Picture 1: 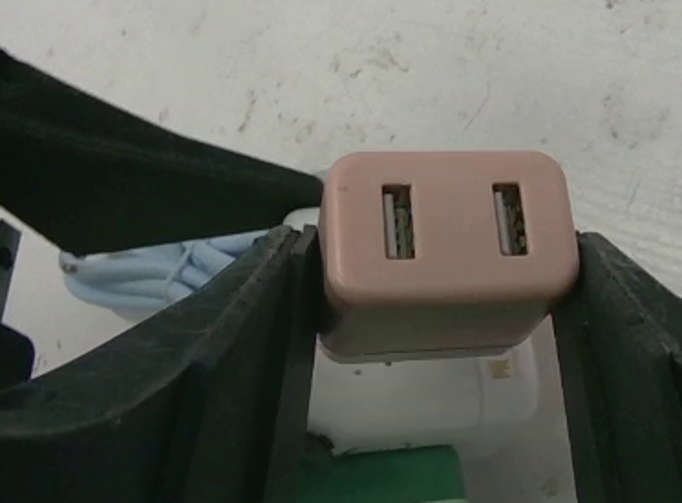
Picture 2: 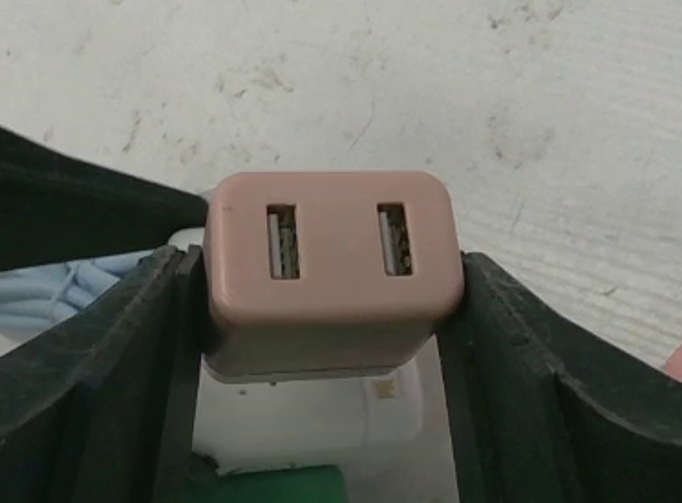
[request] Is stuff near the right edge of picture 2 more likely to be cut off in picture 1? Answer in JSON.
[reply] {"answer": "yes"}
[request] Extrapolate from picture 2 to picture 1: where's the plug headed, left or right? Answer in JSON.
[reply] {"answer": "right"}
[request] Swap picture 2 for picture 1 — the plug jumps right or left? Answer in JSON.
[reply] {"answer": "right"}
